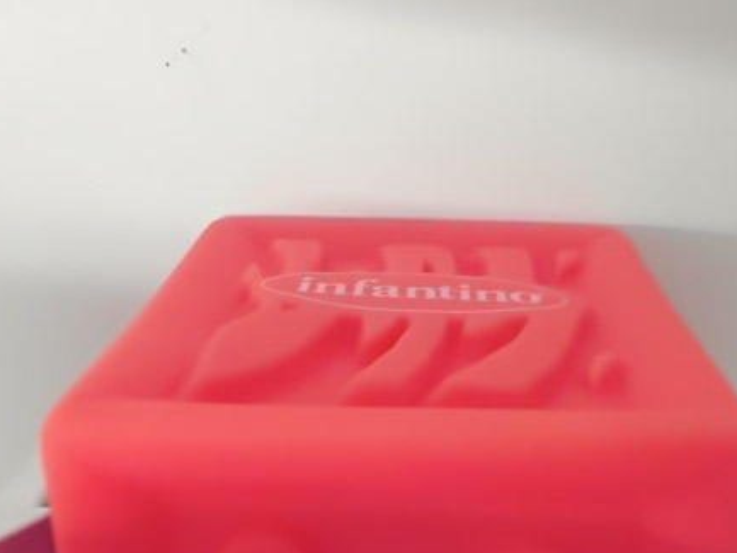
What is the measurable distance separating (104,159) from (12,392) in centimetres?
3.6

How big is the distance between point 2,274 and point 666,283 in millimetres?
87

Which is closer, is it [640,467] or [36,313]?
[640,467]

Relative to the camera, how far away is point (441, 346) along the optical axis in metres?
0.083

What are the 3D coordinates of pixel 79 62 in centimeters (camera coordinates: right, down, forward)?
(-3.5, -2.6, 10.7)

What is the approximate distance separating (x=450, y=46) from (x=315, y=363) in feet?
0.146

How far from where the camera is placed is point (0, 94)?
10.9 cm

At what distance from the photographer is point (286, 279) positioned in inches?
3.76

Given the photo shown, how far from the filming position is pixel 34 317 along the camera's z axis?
11.9 cm

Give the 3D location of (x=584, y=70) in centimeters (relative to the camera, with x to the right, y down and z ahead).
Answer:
(2.6, -2.5, 10.3)

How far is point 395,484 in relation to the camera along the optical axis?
0.068 meters

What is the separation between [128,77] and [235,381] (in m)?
0.048

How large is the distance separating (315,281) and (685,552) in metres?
0.046

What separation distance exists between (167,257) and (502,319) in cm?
4.9

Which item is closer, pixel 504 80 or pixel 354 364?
pixel 354 364

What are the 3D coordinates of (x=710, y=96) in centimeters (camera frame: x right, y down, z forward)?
(4.2, -2.2, 10.3)

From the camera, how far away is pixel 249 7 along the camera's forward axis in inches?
4.08

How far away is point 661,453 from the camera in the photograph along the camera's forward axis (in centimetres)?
6.7

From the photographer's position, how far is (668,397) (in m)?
0.073

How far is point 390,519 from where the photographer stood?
0.068 meters

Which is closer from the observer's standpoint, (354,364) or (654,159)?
(354,364)
